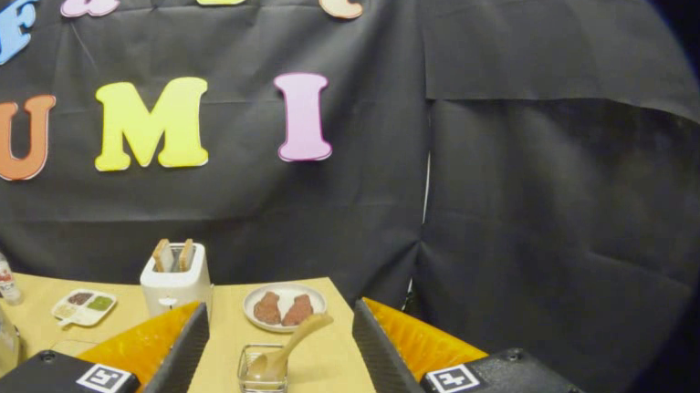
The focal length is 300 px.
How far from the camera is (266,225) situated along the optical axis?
0.899 m

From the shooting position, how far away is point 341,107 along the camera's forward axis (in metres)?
0.944

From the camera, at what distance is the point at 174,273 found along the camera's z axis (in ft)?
1.641

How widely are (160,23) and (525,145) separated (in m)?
1.213

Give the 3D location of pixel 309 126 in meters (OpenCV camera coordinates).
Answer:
(-0.122, -0.254, 0.909)

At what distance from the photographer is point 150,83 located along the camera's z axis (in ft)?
2.197

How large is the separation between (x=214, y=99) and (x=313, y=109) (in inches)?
12.52

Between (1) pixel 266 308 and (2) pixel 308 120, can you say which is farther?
(2) pixel 308 120

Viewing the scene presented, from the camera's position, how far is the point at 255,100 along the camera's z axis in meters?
0.832

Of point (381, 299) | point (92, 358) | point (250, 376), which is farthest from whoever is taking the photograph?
point (381, 299)

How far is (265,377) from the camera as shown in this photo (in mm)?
359

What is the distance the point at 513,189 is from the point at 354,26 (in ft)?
2.715

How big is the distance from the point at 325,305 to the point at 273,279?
335 mm

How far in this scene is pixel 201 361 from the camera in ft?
1.427

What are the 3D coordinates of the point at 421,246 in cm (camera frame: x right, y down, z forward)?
(29.6, 22.7, 116.2)

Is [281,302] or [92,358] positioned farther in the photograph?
[281,302]

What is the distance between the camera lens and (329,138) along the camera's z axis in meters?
0.947

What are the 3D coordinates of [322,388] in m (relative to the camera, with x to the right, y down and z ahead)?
(-0.022, 0.388, 0.420)

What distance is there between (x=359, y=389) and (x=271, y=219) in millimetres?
639

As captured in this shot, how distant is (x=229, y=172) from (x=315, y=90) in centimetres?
40.9

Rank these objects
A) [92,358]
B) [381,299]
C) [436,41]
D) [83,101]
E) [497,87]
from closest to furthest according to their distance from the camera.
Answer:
[92,358]
[83,101]
[497,87]
[436,41]
[381,299]

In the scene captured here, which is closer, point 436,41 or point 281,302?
point 281,302

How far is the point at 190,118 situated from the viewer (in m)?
0.755
